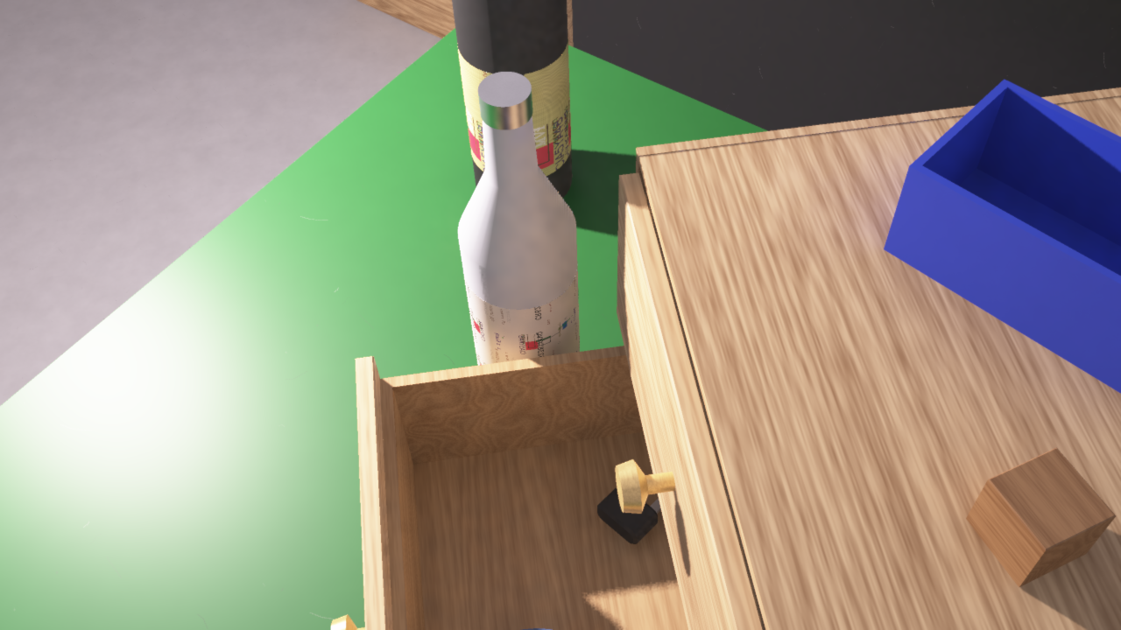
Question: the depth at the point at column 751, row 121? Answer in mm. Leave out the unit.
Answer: 1277

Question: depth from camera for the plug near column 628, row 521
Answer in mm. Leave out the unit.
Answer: 744

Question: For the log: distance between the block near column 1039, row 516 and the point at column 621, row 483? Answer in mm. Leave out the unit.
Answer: 198

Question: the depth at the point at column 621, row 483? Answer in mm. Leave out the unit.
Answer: 546

